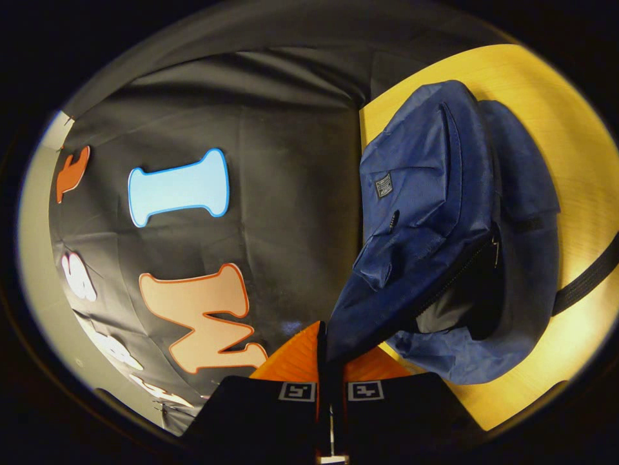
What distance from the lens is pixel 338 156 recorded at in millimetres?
489

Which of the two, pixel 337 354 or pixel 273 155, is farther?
pixel 273 155

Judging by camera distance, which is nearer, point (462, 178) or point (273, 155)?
point (462, 178)

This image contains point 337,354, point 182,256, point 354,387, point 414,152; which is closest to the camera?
point 354,387

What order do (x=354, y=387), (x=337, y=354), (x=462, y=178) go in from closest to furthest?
(x=354, y=387), (x=337, y=354), (x=462, y=178)

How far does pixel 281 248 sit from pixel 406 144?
37.2cm

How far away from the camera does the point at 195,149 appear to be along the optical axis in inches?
16.69

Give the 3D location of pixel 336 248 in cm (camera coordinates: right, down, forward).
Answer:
(7.0, 4.8, 52.1)

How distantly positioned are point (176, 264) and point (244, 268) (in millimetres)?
185

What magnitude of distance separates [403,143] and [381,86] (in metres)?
0.42

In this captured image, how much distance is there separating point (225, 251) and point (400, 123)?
0.47 m

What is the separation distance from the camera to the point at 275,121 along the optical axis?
1.466 ft

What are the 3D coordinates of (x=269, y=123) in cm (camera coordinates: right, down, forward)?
(-10.7, -31.0, 44.5)

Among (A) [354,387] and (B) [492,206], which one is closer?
(A) [354,387]

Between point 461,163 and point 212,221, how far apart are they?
487mm

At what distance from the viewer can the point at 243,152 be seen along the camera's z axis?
446mm

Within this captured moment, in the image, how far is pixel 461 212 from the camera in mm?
146

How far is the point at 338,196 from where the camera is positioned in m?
0.50

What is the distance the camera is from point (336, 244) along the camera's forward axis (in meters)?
0.52

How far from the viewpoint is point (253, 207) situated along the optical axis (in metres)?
0.47

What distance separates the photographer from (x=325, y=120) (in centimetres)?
46.9

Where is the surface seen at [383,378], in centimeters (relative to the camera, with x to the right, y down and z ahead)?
(3.2, 7.6, 6.8)

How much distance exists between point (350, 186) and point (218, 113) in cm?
41.9
